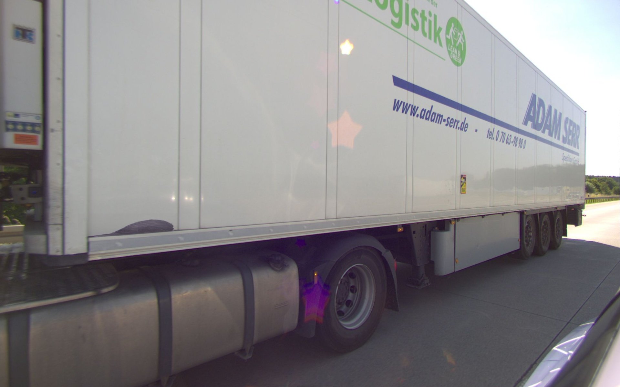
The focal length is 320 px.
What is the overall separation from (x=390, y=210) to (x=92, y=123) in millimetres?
2587

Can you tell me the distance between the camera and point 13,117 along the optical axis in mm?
1437

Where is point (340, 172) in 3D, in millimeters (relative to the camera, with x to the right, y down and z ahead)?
(306, -147, 2813)

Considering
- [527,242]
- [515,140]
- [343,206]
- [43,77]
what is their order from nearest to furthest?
[43,77] < [343,206] < [515,140] < [527,242]

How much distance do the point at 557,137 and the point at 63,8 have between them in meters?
9.37

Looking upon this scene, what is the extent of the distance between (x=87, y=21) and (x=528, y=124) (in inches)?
282

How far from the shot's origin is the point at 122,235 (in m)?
1.99

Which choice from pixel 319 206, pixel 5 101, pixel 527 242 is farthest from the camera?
pixel 527 242

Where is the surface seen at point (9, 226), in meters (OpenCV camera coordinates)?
(-1.28, 0.15, 1.39)

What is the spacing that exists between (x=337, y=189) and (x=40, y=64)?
6.73ft

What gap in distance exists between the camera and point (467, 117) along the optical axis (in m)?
4.43

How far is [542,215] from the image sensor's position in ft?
24.1

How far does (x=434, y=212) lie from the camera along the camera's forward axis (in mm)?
3833

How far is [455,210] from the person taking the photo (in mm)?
4223

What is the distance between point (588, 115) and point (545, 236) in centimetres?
548

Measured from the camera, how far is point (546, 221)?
743 centimetres

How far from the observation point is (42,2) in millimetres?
1514

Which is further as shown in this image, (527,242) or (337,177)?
(527,242)

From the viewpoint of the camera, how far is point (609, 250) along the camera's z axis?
8.03 meters

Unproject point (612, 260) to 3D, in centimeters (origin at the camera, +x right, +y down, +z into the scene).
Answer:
(653, 145, 682)

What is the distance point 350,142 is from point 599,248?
30.2 feet

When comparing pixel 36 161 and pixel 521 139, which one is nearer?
pixel 36 161

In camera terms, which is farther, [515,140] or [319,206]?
[515,140]
